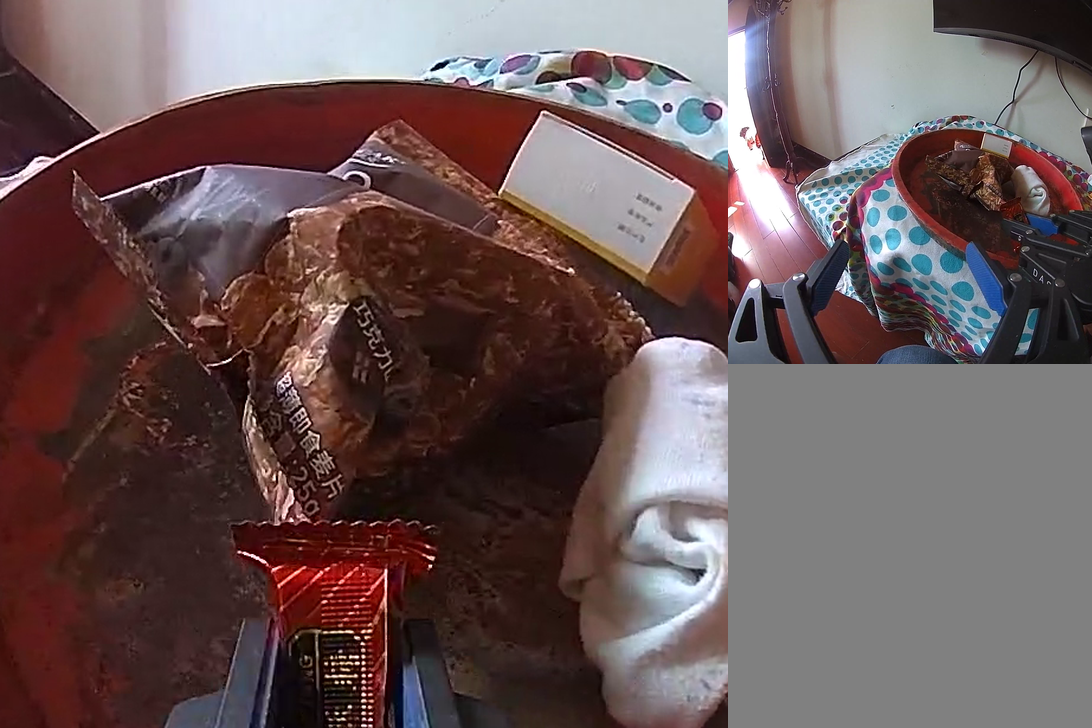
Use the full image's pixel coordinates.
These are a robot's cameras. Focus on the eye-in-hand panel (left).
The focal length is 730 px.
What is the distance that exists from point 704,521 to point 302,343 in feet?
0.273

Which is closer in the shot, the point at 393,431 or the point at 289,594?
the point at 289,594

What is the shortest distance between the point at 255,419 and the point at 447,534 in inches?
2.31

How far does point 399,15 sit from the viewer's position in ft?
2.156

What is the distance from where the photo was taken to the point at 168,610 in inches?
5.77

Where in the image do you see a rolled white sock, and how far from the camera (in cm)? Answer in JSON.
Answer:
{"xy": [686, 530], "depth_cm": 12.4}

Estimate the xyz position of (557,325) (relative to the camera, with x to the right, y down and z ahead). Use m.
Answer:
(0.043, -0.009, 0.159)

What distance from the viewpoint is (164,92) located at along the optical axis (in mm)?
1126

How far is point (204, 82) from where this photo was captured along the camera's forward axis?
1.012 m

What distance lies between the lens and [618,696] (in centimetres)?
12.6

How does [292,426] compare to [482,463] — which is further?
[482,463]

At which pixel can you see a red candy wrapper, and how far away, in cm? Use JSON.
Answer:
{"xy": [337, 600], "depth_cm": 10.9}

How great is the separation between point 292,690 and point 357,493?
4.2 centimetres

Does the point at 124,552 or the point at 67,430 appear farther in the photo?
the point at 67,430

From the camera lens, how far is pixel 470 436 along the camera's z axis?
15.8 centimetres

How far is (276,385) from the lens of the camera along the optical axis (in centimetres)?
14.0

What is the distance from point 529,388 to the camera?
0.536ft

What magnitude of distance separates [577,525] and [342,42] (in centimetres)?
70.2

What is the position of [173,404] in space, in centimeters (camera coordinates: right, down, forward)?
(-5.1, 1.1, 19.2)
